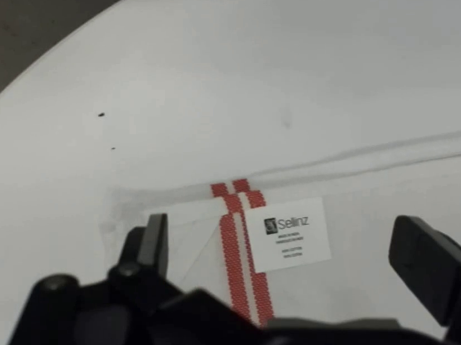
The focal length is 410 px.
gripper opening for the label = 5.1 cm.
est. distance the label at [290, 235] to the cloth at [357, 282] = 5.3 cm.
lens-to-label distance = 26.4 cm.
